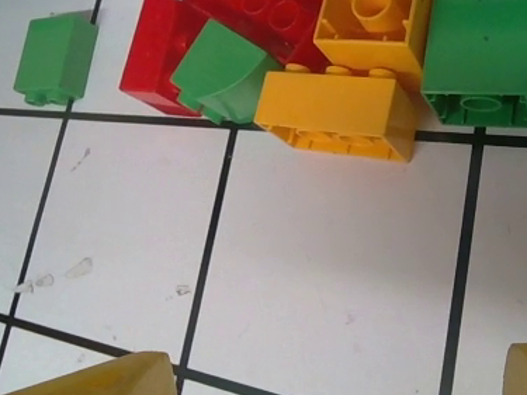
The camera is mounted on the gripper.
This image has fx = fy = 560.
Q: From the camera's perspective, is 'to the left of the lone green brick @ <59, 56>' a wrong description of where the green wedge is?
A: Yes
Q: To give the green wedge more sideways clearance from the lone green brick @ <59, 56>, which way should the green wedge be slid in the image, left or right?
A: Right
